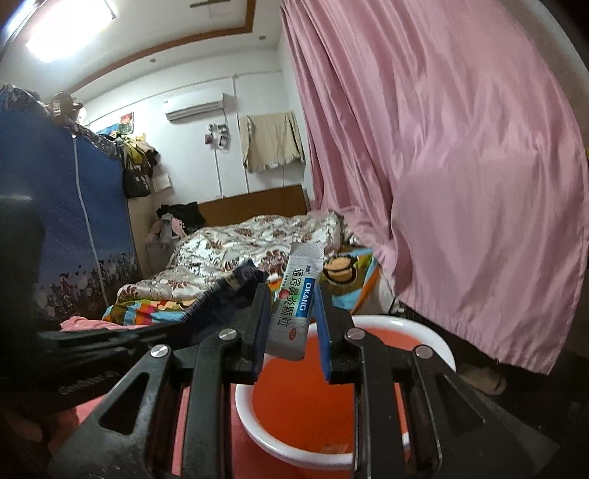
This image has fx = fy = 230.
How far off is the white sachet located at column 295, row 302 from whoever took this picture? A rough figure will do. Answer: The white sachet located at column 295, row 302 sits about 12 cm away.
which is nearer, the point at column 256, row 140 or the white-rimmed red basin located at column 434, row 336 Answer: The white-rimmed red basin located at column 434, row 336 is the nearer one.
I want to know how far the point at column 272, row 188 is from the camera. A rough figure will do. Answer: Depth: 279 cm.
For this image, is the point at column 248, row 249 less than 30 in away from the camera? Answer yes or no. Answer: No
